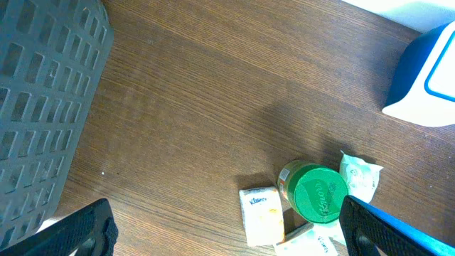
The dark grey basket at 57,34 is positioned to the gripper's left.
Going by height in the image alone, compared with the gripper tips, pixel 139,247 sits lower.
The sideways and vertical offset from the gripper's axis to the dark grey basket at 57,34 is 16.8 cm left and 5.6 cm up.
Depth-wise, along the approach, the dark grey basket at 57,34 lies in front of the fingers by 17.3 cm.
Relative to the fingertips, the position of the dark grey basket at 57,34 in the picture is higher.
